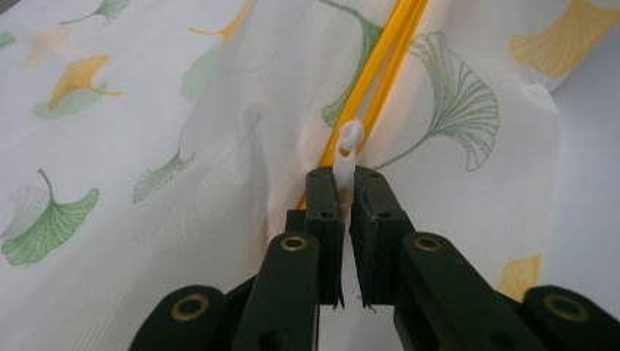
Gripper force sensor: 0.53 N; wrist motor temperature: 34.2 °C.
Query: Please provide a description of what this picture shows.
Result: A black two-jawed gripper is holding a small white pull tab at a yellow zipper on a thin white material decorated with green and yellow leaves.
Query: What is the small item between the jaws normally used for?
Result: It is a pull tab, normally used to open or close a zipper.
Query: Tell me if the yellow zipper at <379, 53> is nearer to the camera than 2.6 in.
Result: no
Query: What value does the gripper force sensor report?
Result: 0.53 N
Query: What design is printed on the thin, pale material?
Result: It bears fan-shaped, ginkgo-like leaves in green and yellow.
